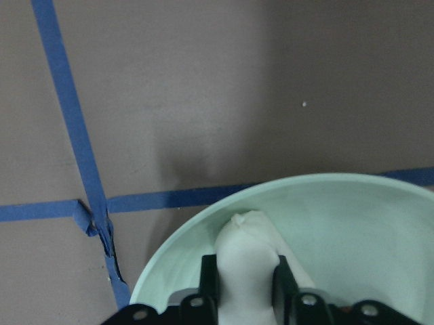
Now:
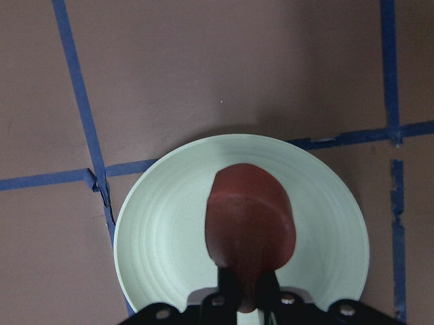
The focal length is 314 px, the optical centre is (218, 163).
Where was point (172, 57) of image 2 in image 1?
[226, 22]
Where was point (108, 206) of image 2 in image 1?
[111, 255]
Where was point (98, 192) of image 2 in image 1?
[96, 235]
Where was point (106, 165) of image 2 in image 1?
[108, 196]
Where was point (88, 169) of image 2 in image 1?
[79, 201]
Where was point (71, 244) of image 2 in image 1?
[56, 303]
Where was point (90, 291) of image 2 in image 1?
out of view
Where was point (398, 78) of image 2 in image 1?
out of view
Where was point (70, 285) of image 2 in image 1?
out of view
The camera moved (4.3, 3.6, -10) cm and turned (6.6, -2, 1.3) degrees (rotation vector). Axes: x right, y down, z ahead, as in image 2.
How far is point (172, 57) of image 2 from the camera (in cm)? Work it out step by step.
In image 1: (226, 22)
Lens distortion: small
With the camera's turn undone = (226, 22) rotated by (-6.6, 2, -1.3) degrees = (234, 63)
Shift in x = 234 - 172 = 62 px
Pixels from centre = 234 - 218 = 16 px
Depth = (focal length · move right - pixels from centre · move ahead) / shift = (314 · 4.3 - 16 · (-10)) / 62 = (1350.2 - (-160)) / 62 = 1510.2 / 62 = 24.4 cm
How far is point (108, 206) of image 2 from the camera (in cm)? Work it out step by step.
In image 1: (111, 255)
Lens distortion: small
With the camera's turn undone = (111, 255) rotated by (-6.6, 2, -1.3) degrees = (121, 297)
Shift in y = 297 - 206 = 91 px
Pixels from centre = 297 - 163 = 134 px
Depth = (focal length · move down - pixels from centre · move ahead) / shift = (314 · 3.6 - 134 · (-10)) / 91 = (1130.4 - (-1340)) / 91 = 2470.4 / 91 = 27.1 cm
